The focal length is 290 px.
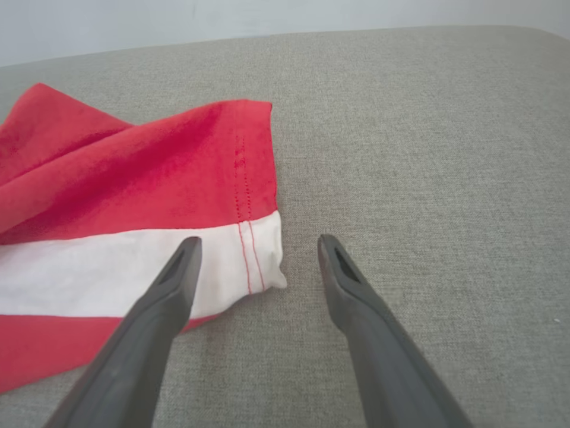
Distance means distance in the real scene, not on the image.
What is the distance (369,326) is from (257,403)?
0.072 metres

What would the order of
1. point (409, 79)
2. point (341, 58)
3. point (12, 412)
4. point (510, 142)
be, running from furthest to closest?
1. point (341, 58)
2. point (409, 79)
3. point (510, 142)
4. point (12, 412)

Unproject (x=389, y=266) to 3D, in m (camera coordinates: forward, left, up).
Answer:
(0.143, -0.051, -0.026)

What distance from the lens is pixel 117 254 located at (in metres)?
0.131

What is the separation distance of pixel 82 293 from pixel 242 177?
0.094m

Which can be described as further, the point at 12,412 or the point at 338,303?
the point at 12,412

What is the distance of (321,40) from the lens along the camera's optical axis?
1.030 ft

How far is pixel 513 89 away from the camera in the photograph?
0.234m

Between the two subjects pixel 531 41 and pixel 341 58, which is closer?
pixel 341 58

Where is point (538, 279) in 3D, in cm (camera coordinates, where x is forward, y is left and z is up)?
(13.6, -12.0, -3.1)

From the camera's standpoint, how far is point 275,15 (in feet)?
1.583

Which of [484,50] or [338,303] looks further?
[484,50]

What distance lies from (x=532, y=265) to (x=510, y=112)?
12.7cm

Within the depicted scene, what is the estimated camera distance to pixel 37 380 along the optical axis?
0.122 m

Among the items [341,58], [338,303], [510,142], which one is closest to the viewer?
[338,303]

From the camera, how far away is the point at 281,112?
0.722 ft

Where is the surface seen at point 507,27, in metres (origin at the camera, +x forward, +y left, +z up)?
(0.340, -0.252, 0.211)

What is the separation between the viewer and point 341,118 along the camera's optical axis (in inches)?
8.37

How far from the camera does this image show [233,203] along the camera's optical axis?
0.134 metres

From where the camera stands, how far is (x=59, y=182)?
0.127 m

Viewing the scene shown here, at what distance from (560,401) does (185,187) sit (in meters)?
0.187

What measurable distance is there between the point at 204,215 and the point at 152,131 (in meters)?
0.049

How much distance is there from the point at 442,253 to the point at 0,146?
0.218 metres
